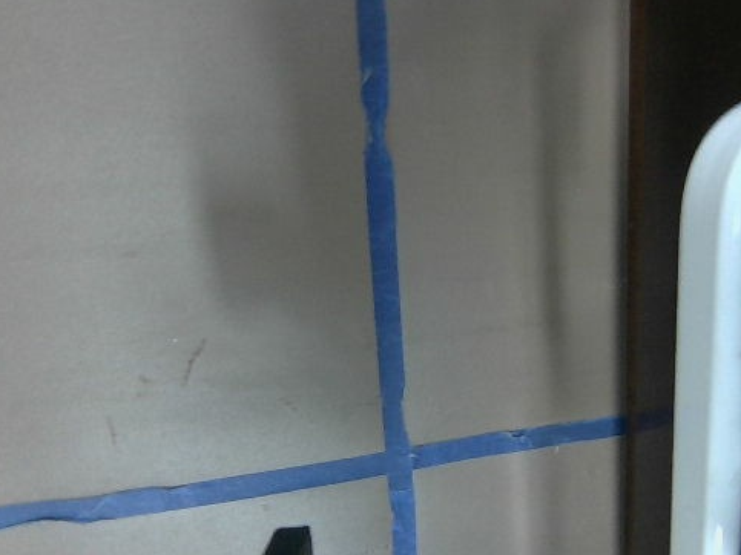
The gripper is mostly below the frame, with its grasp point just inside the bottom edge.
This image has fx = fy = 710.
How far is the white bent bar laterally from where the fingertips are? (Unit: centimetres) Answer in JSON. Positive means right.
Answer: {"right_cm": 4.3}
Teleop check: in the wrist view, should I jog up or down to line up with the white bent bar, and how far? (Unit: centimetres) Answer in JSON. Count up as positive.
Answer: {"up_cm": 8.4}
